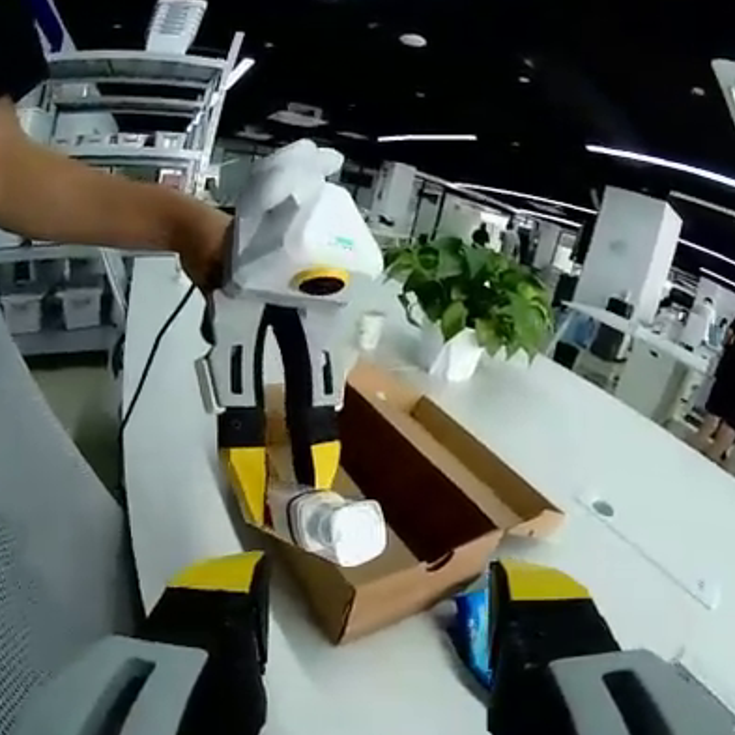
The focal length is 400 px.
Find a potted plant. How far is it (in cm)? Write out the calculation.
Position in the image: (483, 303)
Edge pixels: (453, 238), (489, 352)
Apparent span = sqrt((489 - 453)^2 + (352 - 238)^2) = 120 px
Physical span ≈ 23.9 cm
Distance = focal length * physical span / apparent span = 400 * 23.9 / 120 = 79.7 cm
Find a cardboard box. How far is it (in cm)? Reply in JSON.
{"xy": [449, 496], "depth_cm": 37.0}
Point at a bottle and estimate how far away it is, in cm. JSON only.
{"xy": [333, 528], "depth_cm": 15.7}
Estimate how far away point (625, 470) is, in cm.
64.6
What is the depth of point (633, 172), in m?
3.997
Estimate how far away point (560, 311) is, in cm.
456.6
